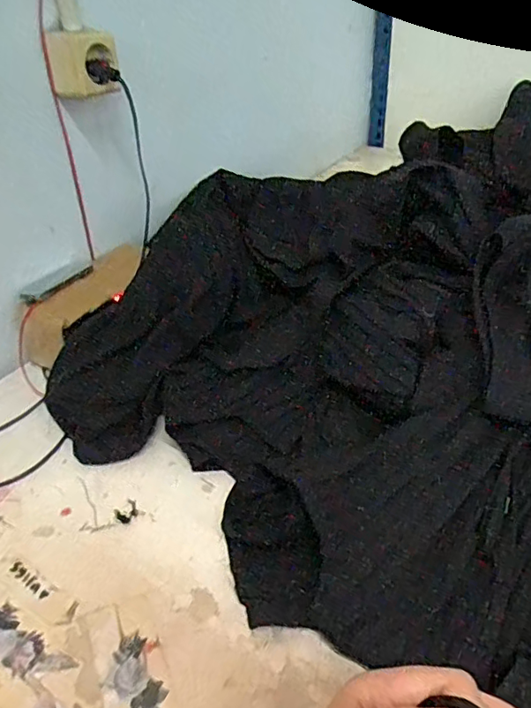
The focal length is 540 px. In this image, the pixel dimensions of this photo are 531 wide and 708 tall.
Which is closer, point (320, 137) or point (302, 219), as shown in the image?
point (302, 219)

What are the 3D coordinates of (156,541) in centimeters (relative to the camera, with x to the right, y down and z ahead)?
(-9.1, 15.7, 45.3)

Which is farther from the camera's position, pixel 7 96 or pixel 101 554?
pixel 7 96

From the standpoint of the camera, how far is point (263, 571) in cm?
41.1

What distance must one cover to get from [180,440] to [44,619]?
18.3 centimetres

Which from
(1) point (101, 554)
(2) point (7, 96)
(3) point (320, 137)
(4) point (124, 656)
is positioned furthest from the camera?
(3) point (320, 137)

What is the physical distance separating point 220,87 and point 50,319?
42.7 centimetres

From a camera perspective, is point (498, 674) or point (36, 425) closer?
point (498, 674)

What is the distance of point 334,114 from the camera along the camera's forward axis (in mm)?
1045

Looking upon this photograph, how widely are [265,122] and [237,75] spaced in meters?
0.11

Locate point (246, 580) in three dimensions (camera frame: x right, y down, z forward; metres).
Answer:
(-0.014, 0.172, 0.413)

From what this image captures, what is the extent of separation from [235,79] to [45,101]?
0.35m

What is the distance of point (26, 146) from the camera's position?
54.5 centimetres

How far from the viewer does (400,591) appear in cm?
38.4

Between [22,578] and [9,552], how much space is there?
31mm

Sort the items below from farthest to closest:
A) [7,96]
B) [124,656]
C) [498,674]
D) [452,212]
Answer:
[452,212], [7,96], [124,656], [498,674]

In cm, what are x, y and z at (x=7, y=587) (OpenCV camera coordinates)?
(-20.2, 18.3, 42.4)

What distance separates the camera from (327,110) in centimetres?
102.6

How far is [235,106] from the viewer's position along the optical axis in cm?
82.6

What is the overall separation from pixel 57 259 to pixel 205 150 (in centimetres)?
28.5

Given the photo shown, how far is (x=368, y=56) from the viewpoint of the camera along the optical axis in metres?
1.05

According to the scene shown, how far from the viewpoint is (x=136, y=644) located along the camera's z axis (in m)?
0.39

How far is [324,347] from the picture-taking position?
0.54 meters
